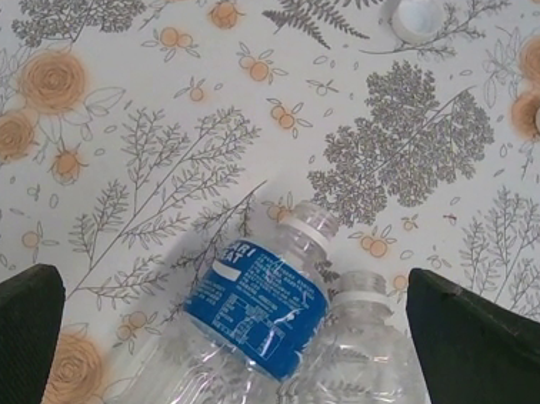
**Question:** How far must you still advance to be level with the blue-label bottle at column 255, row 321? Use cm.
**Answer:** 4.8 cm

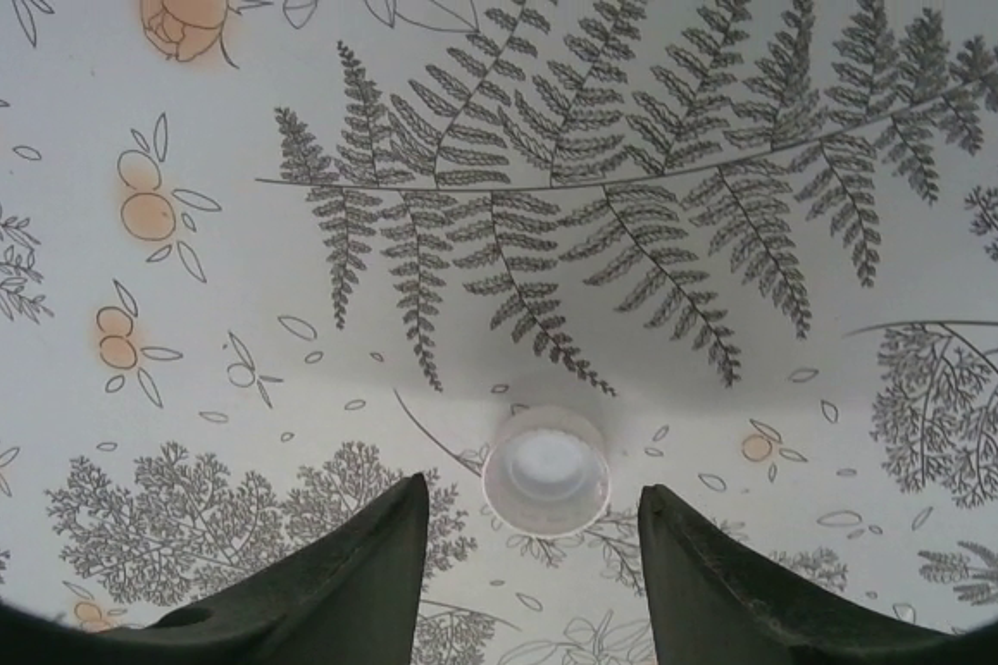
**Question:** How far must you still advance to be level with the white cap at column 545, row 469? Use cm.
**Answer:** 2.0 cm

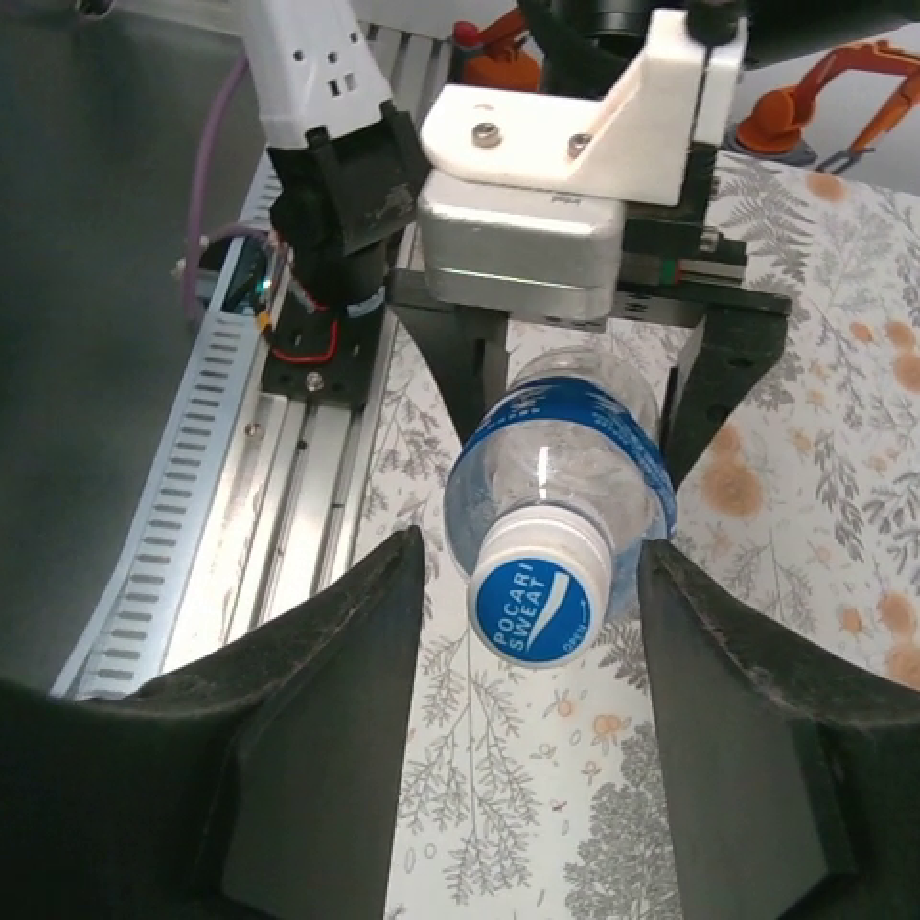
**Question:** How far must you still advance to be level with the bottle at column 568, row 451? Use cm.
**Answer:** 4.1 cm

